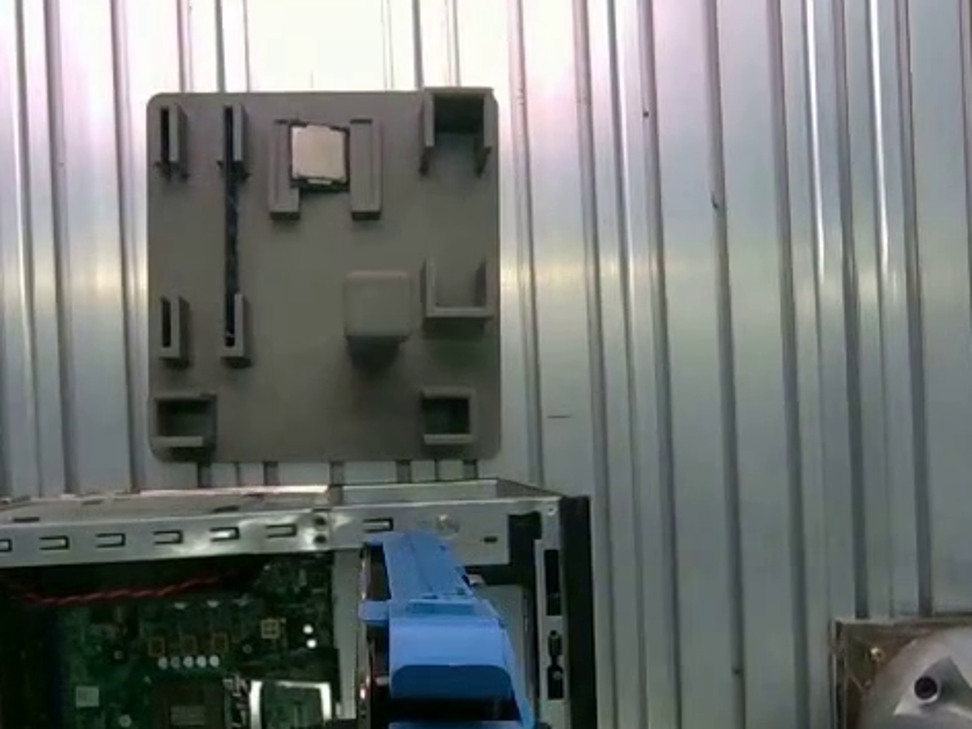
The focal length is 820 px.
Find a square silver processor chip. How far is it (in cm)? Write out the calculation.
Location: (316, 145)
Opposite edges: (319, 126), (319, 186)
Size in the image = 186 - 126 = 60 px
Actual size ≈ 3.5 cm
Depth = focal length × actual size / size in the image = 820 × 3.5 / 60 = 47.8 cm
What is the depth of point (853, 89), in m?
0.498
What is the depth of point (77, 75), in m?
0.488
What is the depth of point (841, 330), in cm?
49.8
